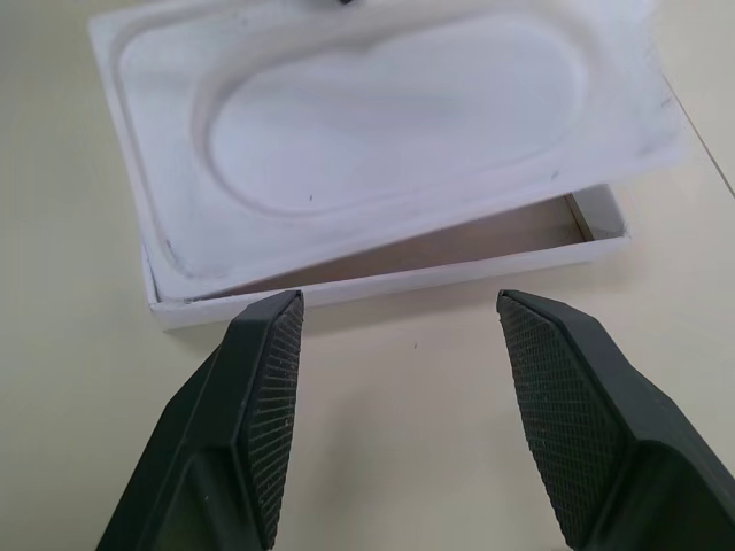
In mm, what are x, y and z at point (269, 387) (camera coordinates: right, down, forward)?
(-14, 17, 69)

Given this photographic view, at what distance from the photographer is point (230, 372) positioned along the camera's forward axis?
66mm

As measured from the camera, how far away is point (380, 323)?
13.9cm

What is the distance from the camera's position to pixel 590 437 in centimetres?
6.3

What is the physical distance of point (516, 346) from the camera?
95 millimetres

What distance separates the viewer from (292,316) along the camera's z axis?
0.289 feet

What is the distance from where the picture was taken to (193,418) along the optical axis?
0.060 meters

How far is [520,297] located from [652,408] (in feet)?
0.113

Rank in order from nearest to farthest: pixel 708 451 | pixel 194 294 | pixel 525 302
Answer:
1. pixel 708 451
2. pixel 525 302
3. pixel 194 294

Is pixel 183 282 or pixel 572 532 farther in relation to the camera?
pixel 183 282

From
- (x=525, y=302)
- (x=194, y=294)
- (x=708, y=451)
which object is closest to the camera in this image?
(x=708, y=451)

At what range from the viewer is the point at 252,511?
0.207ft

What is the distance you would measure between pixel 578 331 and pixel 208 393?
5.7 centimetres

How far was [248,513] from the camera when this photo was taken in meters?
0.063

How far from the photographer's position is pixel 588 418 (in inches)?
2.51

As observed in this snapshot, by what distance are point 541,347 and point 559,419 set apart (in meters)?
0.013

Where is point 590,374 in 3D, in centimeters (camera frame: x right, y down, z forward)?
(3.3, 1.4, 6.4)

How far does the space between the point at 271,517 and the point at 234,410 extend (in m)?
0.022

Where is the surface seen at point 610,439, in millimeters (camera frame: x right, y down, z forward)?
(33, 22, 59)

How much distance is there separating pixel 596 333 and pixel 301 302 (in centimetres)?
5.6
